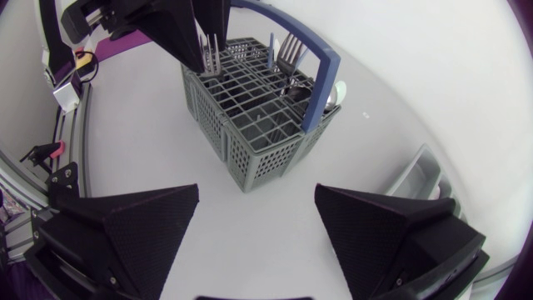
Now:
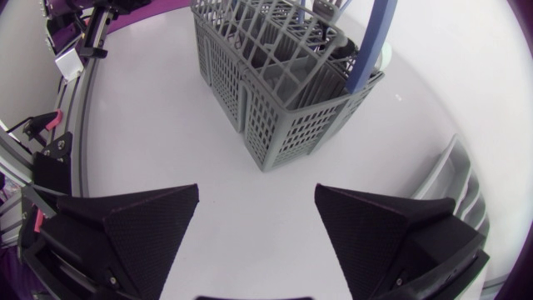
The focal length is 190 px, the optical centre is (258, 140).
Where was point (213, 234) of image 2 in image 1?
[206, 244]
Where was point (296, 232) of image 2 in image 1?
[273, 240]
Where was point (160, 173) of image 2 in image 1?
hidden
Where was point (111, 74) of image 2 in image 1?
[106, 105]
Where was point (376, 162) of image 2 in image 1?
[344, 177]
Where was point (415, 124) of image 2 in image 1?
[386, 138]
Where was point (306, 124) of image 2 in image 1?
[272, 158]
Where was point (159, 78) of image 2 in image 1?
[151, 111]
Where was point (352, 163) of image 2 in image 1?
[321, 181]
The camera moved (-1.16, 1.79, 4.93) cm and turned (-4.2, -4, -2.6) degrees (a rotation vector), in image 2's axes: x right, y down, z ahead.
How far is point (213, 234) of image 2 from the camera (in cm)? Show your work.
Same point in image 1: (206, 244)
Lens distortion: too large to triangulate
Depth by eye ≈ 18.1 cm
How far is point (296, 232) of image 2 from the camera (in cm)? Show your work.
Same point in image 1: (273, 240)
Lens distortion: too large to triangulate
Depth by eye ≈ 19.2 cm
